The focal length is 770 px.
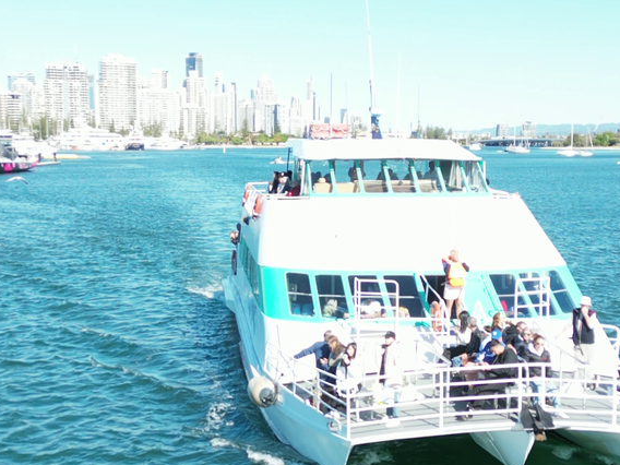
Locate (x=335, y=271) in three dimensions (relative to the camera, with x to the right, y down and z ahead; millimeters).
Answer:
(528, 801, 15882)

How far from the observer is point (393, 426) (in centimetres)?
1241

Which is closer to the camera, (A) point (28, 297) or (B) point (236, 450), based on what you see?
(B) point (236, 450)

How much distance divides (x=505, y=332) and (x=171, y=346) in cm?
1212

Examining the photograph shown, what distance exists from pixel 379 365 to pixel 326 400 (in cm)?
121

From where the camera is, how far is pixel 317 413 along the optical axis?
13.0 metres

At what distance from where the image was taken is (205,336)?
78.4ft

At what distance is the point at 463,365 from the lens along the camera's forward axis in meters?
13.3

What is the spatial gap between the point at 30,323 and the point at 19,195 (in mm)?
50819

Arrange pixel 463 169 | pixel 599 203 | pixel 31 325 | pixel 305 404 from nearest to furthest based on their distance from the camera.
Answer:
pixel 305 404
pixel 463 169
pixel 31 325
pixel 599 203

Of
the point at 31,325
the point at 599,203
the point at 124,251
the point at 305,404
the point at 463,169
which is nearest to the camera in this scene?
the point at 305,404

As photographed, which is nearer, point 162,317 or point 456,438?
point 456,438

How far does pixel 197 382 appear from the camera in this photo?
19612mm

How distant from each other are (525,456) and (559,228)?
37926mm

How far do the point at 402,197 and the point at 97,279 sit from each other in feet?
60.7

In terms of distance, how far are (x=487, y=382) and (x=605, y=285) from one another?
69.8 feet

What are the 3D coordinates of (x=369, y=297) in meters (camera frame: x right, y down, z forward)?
(1.23, 1.34, 15.91)

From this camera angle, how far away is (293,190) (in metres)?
19.0

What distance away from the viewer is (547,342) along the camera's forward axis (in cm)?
1450

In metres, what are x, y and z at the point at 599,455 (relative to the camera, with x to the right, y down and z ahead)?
(5.47, 4.22, 14.58)

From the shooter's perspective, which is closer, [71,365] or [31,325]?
[71,365]

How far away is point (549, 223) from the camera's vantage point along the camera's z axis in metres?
51.5

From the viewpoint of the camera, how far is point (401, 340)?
14954 millimetres
